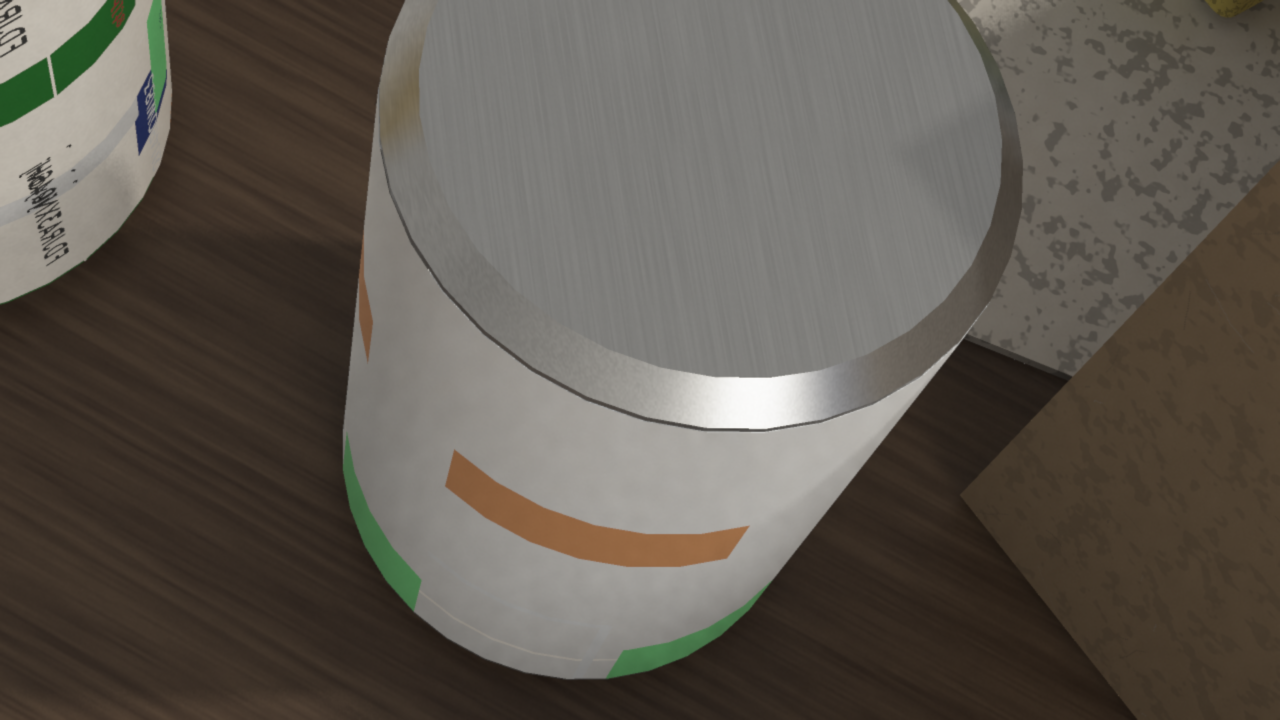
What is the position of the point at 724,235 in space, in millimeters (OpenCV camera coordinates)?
(9, -13, 204)

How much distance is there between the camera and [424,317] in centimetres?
21.0

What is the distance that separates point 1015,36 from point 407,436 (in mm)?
171

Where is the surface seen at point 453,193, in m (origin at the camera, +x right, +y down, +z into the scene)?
(-0.020, -0.018, 0.200)

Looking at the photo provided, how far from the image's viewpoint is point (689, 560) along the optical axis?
0.239 m

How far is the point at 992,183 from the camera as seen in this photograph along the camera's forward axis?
21.2cm

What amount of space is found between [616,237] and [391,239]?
0.027 meters

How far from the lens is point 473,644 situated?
0.284 meters

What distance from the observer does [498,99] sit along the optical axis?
0.205 metres

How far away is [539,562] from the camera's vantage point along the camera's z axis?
24.4 cm

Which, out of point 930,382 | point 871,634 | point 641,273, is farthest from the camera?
point 930,382

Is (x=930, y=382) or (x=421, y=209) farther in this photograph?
(x=930, y=382)

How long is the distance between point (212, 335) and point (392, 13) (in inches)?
2.77

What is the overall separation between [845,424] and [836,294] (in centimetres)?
1.4

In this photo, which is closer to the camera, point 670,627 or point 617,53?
point 617,53

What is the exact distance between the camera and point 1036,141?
349 millimetres

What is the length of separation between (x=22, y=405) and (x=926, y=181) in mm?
156

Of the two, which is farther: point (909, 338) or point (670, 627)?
point (670, 627)

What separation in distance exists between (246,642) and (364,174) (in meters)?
0.084

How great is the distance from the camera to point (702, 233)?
20.3 centimetres

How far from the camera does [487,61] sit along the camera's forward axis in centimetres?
20.7

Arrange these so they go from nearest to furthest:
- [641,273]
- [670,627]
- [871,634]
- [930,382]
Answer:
[641,273], [670,627], [871,634], [930,382]

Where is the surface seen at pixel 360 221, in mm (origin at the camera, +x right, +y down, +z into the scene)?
(-47, -23, 320)
